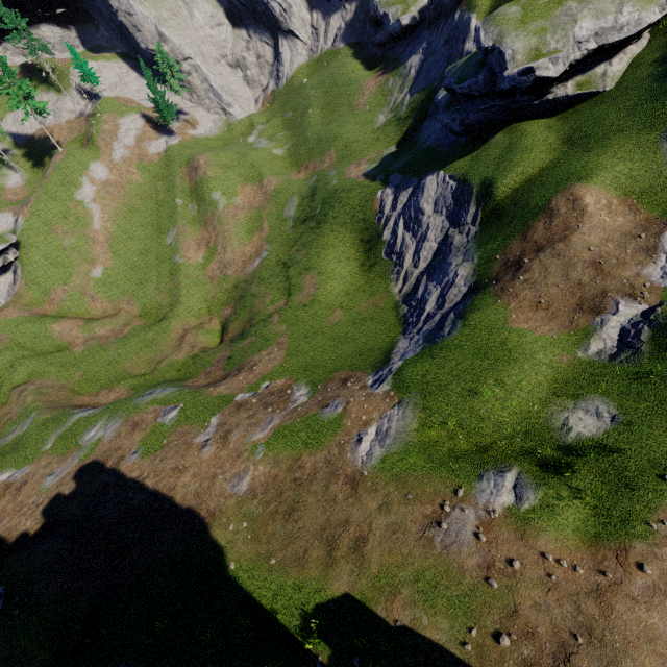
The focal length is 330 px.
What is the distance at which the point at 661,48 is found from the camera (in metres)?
22.9

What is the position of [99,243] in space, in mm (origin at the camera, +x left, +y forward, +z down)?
(34925, 49781, -13456)

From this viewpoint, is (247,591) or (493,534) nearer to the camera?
(493,534)

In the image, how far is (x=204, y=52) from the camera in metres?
59.6

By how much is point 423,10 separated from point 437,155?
100.0 ft

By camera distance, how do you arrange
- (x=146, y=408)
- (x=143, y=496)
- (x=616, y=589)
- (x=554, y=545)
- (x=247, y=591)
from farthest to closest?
(x=146, y=408), (x=143, y=496), (x=247, y=591), (x=554, y=545), (x=616, y=589)

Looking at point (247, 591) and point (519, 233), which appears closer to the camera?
point (247, 591)

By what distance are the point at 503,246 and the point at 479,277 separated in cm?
275

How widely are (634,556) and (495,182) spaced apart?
2473 cm

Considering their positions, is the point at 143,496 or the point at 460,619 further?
the point at 143,496

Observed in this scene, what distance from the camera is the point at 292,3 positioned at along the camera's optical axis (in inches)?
2263

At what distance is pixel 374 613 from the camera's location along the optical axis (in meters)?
13.0

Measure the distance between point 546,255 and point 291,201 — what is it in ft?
114

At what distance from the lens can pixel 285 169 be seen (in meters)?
52.3

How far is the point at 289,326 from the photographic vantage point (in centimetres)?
3397

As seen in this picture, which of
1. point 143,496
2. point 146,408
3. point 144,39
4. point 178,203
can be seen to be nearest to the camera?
point 143,496

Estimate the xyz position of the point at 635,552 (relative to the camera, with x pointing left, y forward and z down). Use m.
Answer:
(-10.35, 11.44, 7.52)

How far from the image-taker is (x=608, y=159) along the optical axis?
21.7 m

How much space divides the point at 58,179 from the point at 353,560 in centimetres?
6610

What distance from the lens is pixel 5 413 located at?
33531mm

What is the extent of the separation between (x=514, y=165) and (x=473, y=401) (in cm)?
1958

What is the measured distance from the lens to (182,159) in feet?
179

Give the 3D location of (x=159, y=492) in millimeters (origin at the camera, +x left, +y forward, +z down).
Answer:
(10862, 20875, 9948)
